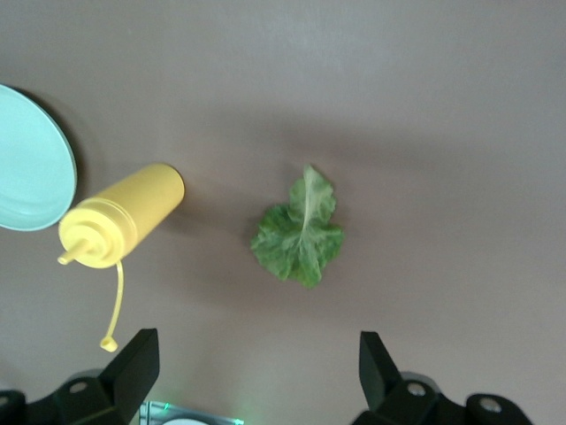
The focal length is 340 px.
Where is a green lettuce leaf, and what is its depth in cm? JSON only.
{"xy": [295, 243], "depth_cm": 45.3}
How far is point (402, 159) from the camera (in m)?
0.415
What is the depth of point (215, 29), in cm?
38.2
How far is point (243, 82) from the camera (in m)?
0.401
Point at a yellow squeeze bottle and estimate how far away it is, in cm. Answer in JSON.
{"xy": [103, 229], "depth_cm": 30.7}
